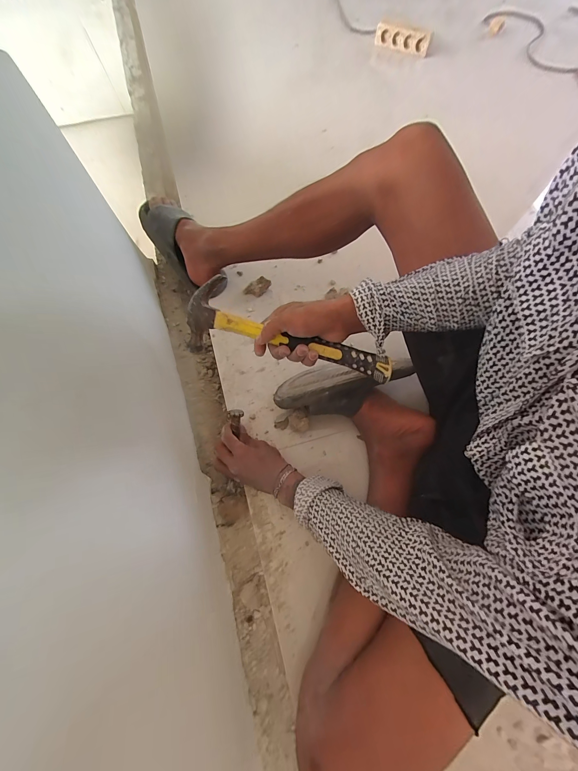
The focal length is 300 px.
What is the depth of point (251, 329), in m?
0.43
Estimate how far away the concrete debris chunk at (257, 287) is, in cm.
66.8
